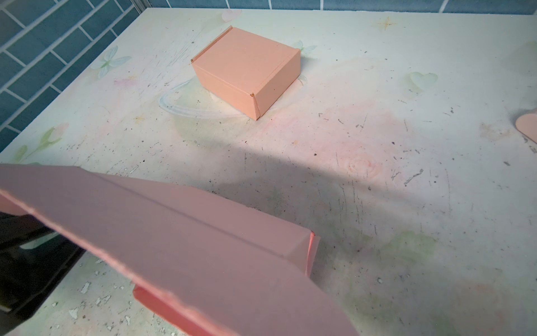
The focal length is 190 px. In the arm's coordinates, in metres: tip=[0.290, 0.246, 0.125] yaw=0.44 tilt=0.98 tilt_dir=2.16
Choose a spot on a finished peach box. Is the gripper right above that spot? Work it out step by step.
Finished peach box: pixel (247, 73)
Spot straight below the gripper: (295, 284)
Offset right in the image: about -0.051 m
Offset up in the image: about 0.258 m
Image right, in the arm's axes = (cos(yaw), sin(yaw)) = (cos(0.44), sin(0.44)) = (0.905, 0.426)
Image up, in the arm's axes = (-sin(yaw), cos(yaw)) = (-0.426, 0.905)
Move = offset right * image right + offset up * image up = -0.051 * (0.905, 0.426) + 0.258 * (-0.426, 0.905) = (-0.156, 0.212) m
Target = tip + move = (0.290, 0.246) + (-0.156, 0.212) = (0.134, 0.458) m
Distance to move = sqrt((-0.156)^2 + 0.212^2) = 0.263 m
Lined up (within 0.02 m)? 0.263 >= 0.02, so no
